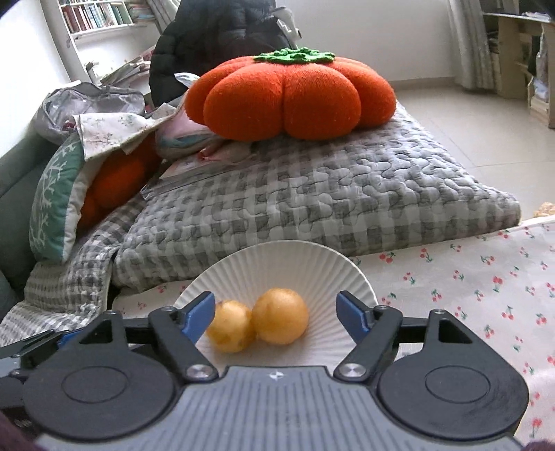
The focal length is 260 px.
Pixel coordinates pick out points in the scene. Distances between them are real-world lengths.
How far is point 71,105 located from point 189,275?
0.92 metres

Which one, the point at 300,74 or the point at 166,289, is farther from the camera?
the point at 166,289

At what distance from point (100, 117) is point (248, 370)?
63.1 centimetres

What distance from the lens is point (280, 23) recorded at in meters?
0.70

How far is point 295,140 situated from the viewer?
397 millimetres

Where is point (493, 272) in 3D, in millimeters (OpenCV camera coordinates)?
(226, 39, 194)

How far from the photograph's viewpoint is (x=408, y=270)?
9.31 inches

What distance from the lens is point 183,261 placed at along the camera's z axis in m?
0.33

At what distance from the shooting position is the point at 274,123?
0.32 m

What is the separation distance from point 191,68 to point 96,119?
0.60m

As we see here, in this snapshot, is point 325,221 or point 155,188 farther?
point 155,188

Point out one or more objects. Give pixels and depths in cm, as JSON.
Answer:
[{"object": "cherry-print bedsheet", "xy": [486, 288], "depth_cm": 18.9}]

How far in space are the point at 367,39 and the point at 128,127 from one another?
1.95 metres

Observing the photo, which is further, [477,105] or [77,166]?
[477,105]

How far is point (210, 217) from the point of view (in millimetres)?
324

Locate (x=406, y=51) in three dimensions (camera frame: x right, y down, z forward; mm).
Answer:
(1039, -1466, 1461)

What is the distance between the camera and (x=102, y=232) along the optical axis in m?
0.41

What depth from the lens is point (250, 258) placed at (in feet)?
0.92
